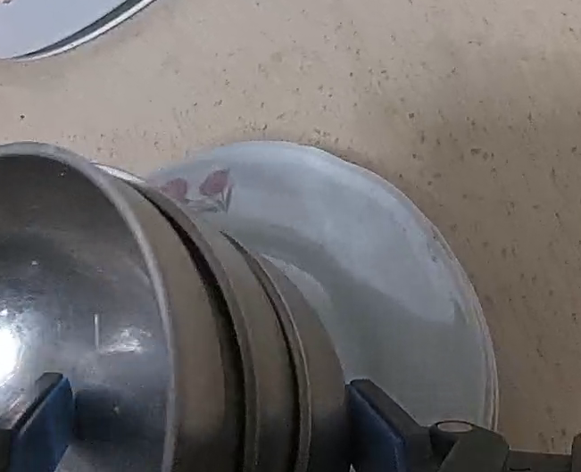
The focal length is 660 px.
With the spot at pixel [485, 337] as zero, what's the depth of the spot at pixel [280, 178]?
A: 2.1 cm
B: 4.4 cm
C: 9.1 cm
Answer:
B
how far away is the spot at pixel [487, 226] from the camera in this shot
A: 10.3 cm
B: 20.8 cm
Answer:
B
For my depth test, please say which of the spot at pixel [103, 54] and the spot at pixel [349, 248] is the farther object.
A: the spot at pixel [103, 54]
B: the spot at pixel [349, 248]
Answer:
A
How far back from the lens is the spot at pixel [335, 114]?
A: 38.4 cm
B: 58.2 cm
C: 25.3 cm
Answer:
C
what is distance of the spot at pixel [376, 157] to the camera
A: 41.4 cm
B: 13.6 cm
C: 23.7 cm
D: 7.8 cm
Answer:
C
